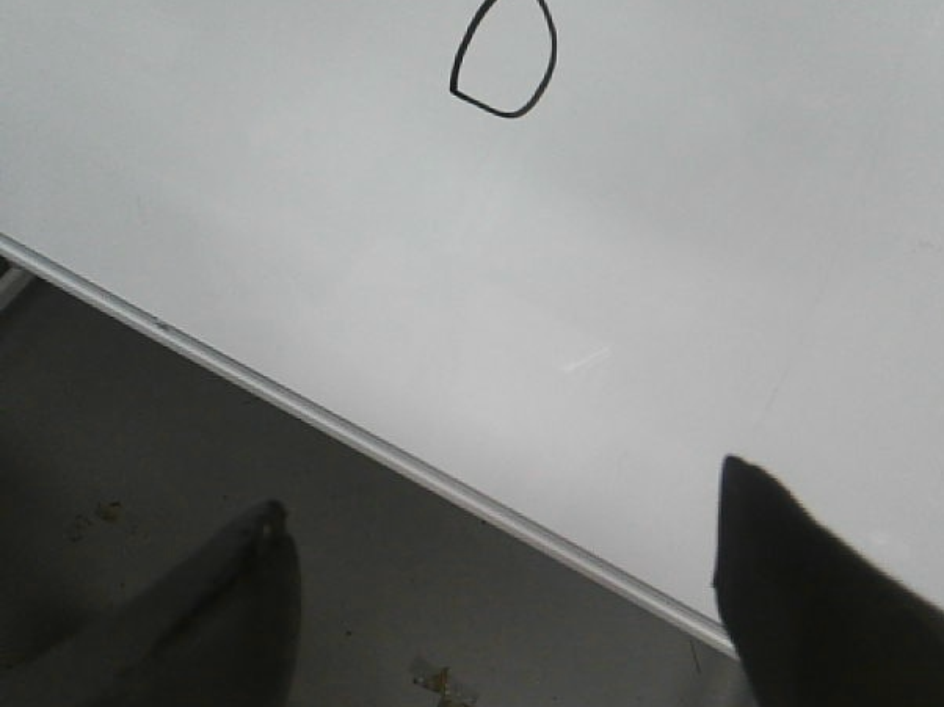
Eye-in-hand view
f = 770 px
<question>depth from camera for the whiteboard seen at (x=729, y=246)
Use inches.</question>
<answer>13.8</answer>
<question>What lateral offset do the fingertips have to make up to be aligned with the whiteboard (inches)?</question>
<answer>4.0 to the right</answer>
